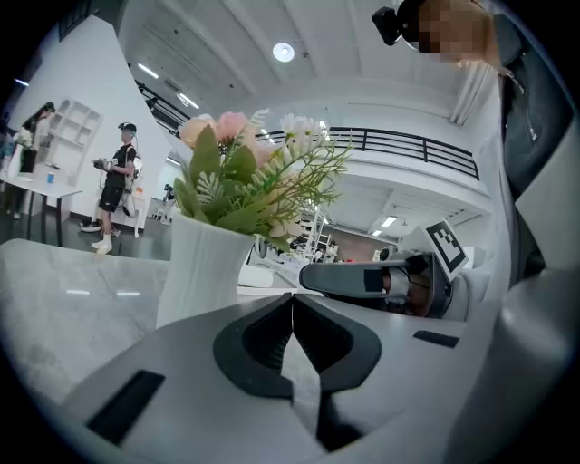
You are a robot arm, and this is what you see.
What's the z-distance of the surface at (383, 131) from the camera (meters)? 2.339 m
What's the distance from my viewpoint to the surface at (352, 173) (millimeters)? 2364 mm
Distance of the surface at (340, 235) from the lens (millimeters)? 6693 mm
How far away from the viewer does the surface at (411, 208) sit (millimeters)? 3088 mm
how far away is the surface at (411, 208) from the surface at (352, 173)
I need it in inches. 94.5 in
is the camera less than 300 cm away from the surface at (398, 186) yes
